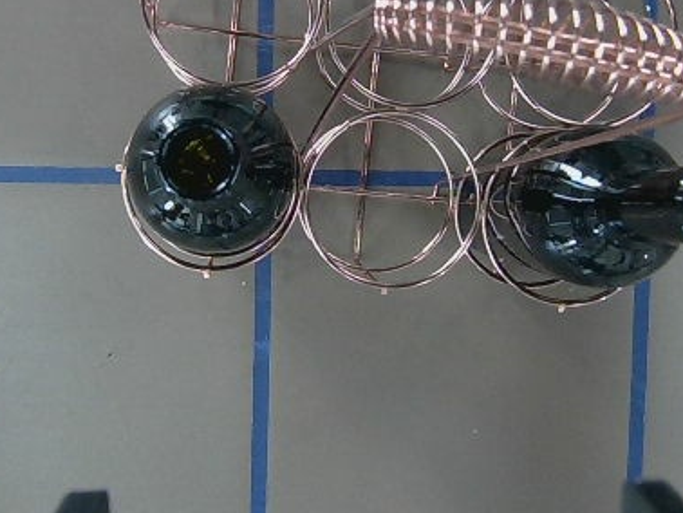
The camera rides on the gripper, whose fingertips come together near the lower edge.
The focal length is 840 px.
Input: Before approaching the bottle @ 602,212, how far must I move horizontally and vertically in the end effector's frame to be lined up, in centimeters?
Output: You'd move 11.0cm to the right and 3.5cm up.
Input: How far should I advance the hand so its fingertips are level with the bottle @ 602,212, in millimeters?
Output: Roughly 179mm.
